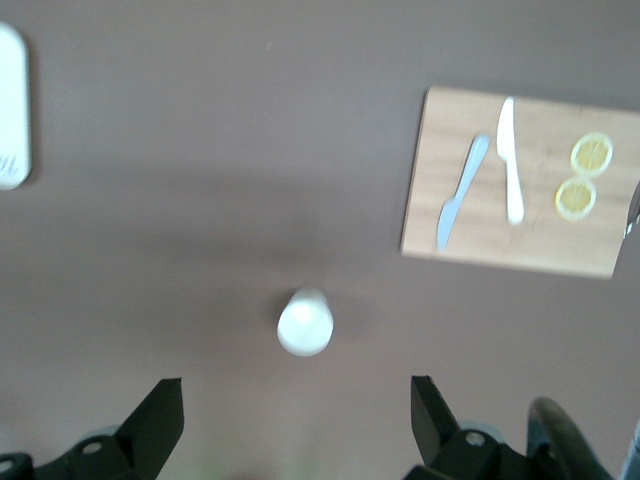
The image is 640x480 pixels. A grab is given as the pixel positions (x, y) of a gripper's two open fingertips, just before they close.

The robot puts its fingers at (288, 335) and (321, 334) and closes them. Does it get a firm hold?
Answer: No

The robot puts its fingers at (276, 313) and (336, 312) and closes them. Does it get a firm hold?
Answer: Yes

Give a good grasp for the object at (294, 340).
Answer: [[276, 317], [336, 324]]

